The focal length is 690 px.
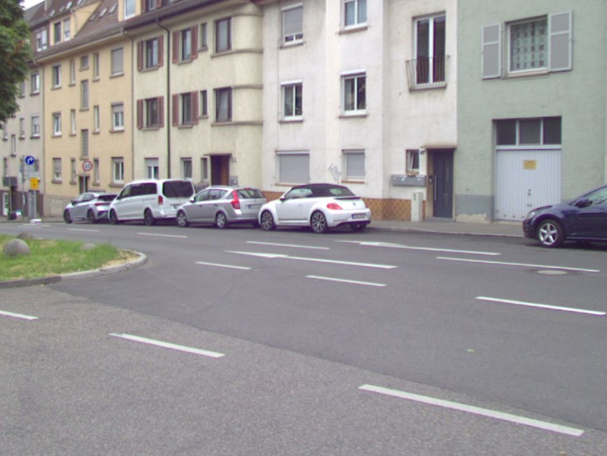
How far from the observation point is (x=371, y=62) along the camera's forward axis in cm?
2360

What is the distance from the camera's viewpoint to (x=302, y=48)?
26.9 meters

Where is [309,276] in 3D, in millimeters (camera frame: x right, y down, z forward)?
(86, 753, 11194)

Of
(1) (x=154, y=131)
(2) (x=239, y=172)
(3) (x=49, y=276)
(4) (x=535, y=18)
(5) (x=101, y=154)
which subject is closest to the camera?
(3) (x=49, y=276)

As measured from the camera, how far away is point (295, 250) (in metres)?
15.8

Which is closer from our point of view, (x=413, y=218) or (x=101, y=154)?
(x=413, y=218)

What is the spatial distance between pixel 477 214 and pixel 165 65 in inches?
725

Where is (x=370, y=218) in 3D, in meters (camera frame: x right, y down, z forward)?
(2.00, -0.29, 20.84)

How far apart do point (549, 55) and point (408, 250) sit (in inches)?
307

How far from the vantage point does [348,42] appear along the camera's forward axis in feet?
79.9

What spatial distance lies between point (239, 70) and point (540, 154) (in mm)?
13584

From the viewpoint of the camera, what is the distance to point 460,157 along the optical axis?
2174cm

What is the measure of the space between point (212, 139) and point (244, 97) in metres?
2.72

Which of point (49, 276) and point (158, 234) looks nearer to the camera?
point (49, 276)

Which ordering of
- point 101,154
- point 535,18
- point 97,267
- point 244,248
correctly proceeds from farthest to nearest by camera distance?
point 101,154, point 535,18, point 244,248, point 97,267

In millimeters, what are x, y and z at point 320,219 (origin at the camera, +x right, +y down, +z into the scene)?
(489, -253, 20734)

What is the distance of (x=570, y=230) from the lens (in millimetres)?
14771

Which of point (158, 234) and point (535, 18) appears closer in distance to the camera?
point (535, 18)

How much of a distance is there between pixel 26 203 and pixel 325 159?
3074 cm

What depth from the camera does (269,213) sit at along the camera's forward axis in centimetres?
2220

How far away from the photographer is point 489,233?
19.0 metres

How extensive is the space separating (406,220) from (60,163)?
28051 millimetres

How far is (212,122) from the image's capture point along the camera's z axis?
30296 mm
